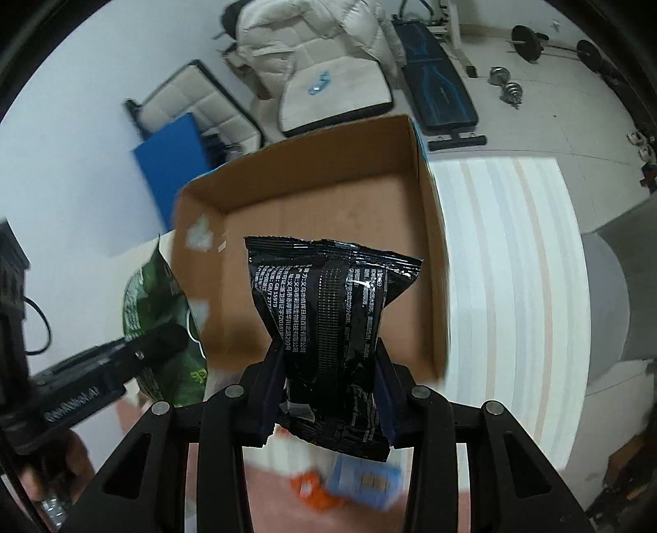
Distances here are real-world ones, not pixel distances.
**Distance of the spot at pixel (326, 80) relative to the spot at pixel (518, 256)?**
About 90.3 centimeters, straight-line.

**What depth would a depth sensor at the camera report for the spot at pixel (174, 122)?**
It's 64.7 centimeters away.

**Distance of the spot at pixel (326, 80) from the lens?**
That's 73.1 centimeters.

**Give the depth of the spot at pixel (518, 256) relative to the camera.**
Maybe 22.5 centimeters.

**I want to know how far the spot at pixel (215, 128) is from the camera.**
Around 76.6 centimeters.

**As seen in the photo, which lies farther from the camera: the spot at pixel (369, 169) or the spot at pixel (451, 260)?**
The spot at pixel (369, 169) is more distant.

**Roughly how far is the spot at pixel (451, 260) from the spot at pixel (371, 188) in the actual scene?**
They're about 12.8 centimeters apart.

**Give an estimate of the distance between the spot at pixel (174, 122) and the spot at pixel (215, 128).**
Around 16.8 centimeters.

